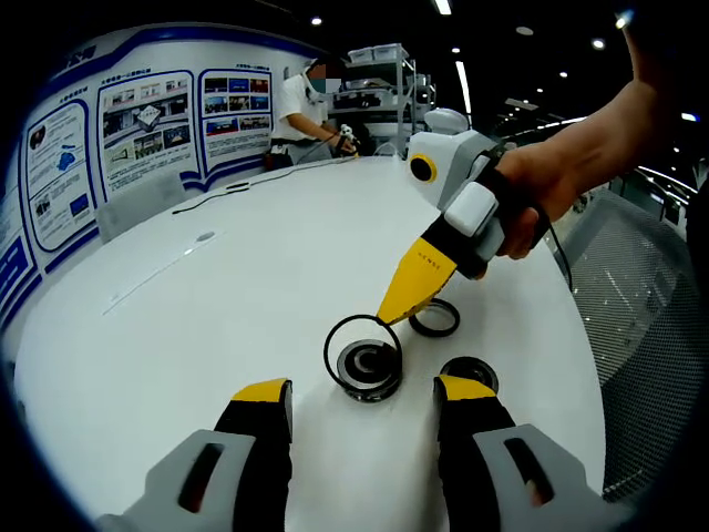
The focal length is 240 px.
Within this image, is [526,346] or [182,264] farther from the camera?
[182,264]

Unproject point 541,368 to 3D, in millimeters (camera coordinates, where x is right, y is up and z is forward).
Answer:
(148, -78, 136)

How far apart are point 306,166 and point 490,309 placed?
3.933 feet

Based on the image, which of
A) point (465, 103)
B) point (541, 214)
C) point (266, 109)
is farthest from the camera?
point (465, 103)

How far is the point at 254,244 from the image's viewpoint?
1.115 ft

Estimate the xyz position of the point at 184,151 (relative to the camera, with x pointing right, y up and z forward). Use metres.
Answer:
(-1.534, 1.063, 1.427)

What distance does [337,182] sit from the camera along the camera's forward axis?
0.728 metres

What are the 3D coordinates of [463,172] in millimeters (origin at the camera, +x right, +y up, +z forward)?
(81, 77, 157)

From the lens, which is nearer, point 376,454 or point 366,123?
point 376,454

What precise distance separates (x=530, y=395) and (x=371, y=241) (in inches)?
10.77

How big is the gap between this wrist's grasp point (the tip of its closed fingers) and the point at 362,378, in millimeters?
16

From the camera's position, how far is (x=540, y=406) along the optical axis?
0.109 metres

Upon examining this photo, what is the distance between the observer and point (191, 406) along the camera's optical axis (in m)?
0.117

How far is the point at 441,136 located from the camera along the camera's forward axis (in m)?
0.156

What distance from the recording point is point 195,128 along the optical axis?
1.415 meters

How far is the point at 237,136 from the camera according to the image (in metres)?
1.881

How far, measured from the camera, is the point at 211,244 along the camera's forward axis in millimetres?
351

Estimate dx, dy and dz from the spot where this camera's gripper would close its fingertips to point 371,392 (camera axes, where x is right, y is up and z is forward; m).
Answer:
(0.004, -0.012, 0.010)

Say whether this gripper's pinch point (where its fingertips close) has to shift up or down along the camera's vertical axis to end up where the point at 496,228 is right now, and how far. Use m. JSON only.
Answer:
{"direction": "up", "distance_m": 0.087}

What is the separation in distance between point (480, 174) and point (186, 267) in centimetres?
37.9

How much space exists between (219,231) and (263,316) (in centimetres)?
29.7

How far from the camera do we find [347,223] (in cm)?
39.4

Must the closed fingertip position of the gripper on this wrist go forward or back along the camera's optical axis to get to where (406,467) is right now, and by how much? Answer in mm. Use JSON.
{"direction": "back", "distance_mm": 21}

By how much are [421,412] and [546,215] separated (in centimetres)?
19.1

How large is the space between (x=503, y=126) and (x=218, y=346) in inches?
263.27

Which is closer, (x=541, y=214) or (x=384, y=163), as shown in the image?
(x=541, y=214)

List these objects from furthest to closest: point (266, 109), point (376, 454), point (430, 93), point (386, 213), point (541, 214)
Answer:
point (430, 93) → point (266, 109) → point (386, 213) → point (541, 214) → point (376, 454)
